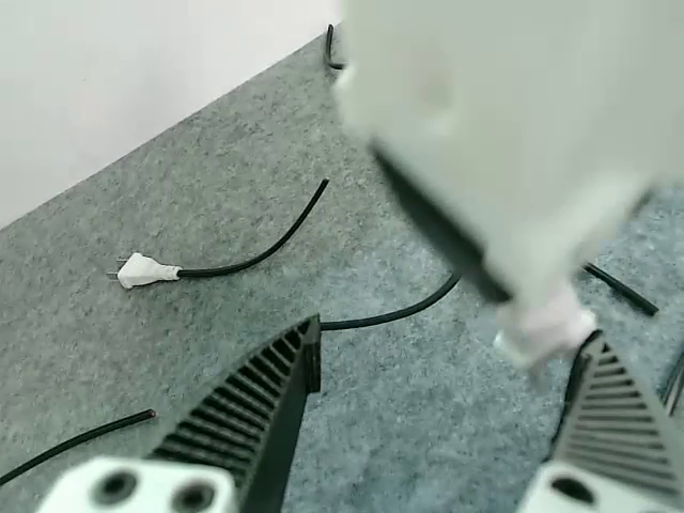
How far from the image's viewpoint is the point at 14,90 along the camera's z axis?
1.187 ft

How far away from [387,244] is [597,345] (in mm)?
161

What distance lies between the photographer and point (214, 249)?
0.314 meters

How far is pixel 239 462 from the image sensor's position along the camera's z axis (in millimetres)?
83

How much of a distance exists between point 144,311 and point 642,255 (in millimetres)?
275

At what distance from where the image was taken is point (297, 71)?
0.396 meters

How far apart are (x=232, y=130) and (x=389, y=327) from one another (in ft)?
0.750

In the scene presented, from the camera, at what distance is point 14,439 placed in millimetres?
288

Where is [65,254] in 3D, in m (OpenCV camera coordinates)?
(-0.212, -0.001, 0.373)

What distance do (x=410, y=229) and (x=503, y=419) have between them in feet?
0.359

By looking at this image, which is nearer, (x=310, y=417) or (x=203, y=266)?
(x=310, y=417)

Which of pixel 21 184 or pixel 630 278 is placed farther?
pixel 21 184

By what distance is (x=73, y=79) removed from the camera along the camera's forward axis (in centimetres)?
37.2

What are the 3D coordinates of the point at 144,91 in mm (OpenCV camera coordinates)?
(-161, -135, 396)

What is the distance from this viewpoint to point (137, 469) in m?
0.075

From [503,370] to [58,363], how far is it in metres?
0.271

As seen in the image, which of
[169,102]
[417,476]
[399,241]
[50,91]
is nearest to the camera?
[417,476]

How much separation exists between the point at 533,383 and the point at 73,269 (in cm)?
32.4

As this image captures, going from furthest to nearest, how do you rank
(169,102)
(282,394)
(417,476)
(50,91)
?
1. (169,102)
2. (50,91)
3. (417,476)
4. (282,394)

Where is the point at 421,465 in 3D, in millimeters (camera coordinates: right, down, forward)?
(33, 85, 198)

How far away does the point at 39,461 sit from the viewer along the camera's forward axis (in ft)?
0.880

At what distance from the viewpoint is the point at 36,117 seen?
380 mm

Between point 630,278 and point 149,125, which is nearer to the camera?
point 630,278
